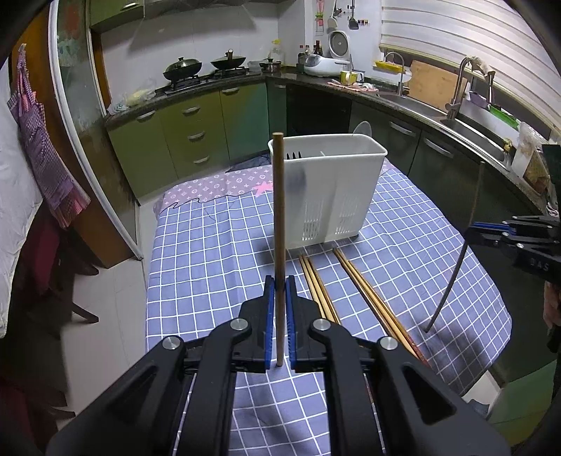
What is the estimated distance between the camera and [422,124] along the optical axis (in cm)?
64.4

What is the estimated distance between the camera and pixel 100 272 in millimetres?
1121

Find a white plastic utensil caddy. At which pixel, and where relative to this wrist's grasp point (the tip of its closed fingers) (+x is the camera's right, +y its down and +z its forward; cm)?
(330, 182), offset (6.2, -9.1, 12.0)

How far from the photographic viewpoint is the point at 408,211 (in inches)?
15.49

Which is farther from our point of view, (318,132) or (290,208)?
(318,132)

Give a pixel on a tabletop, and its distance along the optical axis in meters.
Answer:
[217,246], 0.347 meters

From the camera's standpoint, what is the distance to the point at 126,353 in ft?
2.587

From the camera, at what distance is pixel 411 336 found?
226 mm

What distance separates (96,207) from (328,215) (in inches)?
48.16

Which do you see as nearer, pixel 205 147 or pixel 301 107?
pixel 301 107

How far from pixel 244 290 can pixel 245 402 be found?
15.5 centimetres

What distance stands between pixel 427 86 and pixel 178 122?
171.0 cm

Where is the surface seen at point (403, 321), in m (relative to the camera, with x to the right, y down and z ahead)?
(0.173, 0.127, 0.243)

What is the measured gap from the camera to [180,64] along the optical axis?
3.785ft

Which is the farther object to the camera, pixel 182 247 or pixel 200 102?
pixel 200 102

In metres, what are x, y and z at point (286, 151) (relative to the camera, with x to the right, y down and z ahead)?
(0.010, -0.102, 0.267)

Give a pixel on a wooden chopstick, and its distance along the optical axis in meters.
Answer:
(279, 210), 0.113 meters

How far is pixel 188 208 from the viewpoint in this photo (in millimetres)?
417

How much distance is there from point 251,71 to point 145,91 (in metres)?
0.960

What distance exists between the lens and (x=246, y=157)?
1.876m
